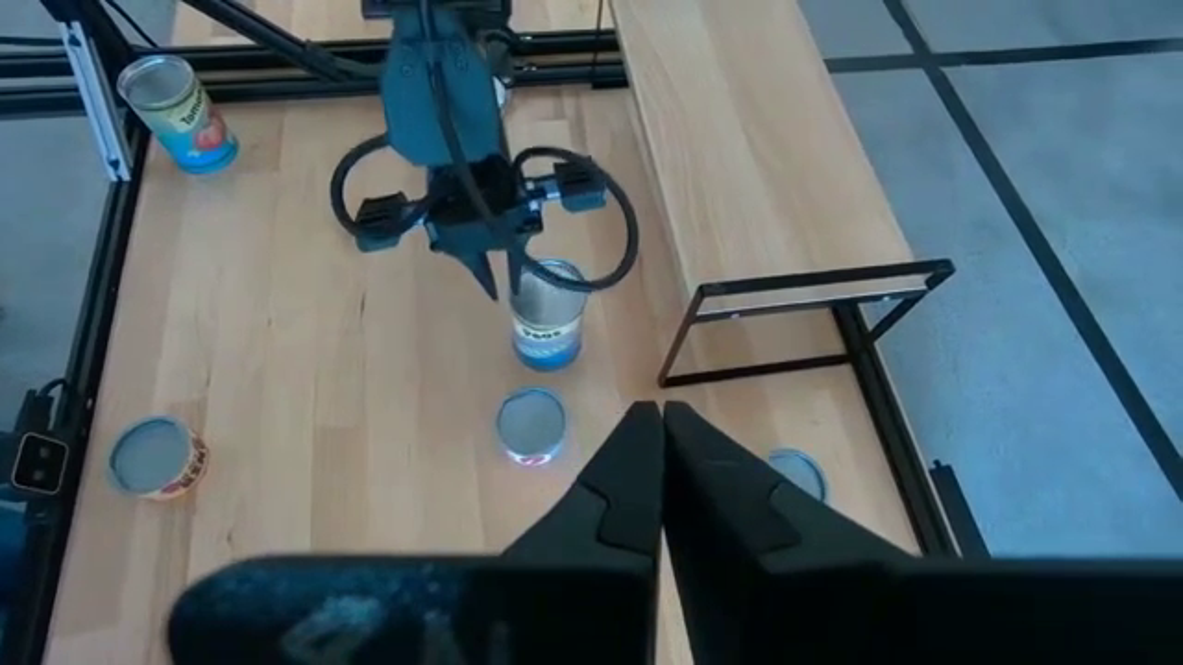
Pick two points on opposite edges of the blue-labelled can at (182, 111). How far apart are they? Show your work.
Physical size: about 6.4 cm
Opposite edges: (155, 134), (205, 93)
Apparent size = sqrt((205 - 155)^2 + (134 - 93)^2) = 65 px
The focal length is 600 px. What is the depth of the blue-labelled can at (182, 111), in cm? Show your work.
Distance = focal length * physical size / apparent size = 600 * 6.4 / 65 = 59.1 cm
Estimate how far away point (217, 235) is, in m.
0.618
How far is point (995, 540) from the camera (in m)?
1.366
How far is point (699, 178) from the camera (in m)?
0.512
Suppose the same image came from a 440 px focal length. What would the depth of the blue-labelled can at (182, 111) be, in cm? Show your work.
Distance = focal length * physical size / apparent size = 440 * 6.4 / 65 = 43.3 cm
